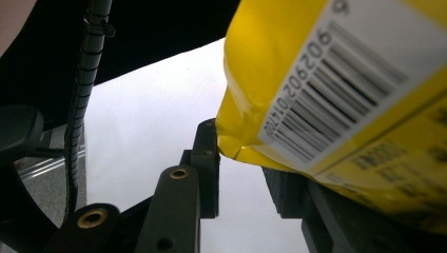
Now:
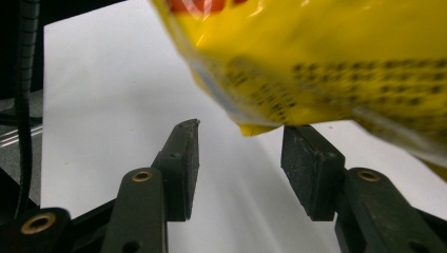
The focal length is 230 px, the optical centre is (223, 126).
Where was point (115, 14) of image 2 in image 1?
[140, 78]
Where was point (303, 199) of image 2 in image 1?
on the gripper
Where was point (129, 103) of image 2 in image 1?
[154, 168]
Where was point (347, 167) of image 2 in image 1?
hidden
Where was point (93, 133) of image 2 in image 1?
[126, 196]
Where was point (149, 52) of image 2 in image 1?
[169, 117]
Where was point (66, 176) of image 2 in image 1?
hidden
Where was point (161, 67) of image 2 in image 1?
[180, 133]
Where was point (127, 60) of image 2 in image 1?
[151, 125]
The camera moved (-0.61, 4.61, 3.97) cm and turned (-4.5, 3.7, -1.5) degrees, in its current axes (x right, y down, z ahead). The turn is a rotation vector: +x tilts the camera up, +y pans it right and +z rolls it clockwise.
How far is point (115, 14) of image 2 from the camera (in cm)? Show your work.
In image 1: (140, 78)
Lens distortion: small
Corrected for the turn = (140, 78) rotated by (4.5, -3.7, 1.5) degrees = (122, 55)
Shift in y = 55 − 14 = 41 px
Pixels from centre = 55 − 126 = -71 px
Depth = (focal length × move down − pixels from centre × move ahead) / shift = (230 × 4.61 − (-71) × 3.97) / 41 = (1060.3 − (-281.87)) / 41 = 1342.17 / 41 = 32.7 cm
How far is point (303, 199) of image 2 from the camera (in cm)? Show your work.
In image 1: it moves with the camera, so can't triangulate
Depth by eye ≈ 8.3 cm
